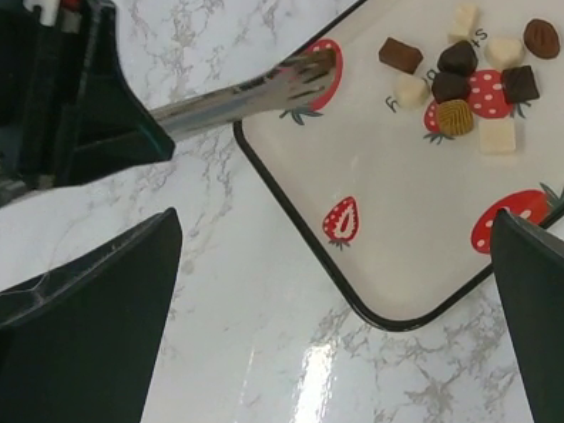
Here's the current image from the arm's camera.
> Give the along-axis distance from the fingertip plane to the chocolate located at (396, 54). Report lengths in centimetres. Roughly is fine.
30 cm
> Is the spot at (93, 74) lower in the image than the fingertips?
no
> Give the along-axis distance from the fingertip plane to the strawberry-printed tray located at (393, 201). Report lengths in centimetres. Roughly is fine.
18 cm
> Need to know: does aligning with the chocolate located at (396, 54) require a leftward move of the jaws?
no
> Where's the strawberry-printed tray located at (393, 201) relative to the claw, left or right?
right
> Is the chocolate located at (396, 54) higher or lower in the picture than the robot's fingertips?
higher
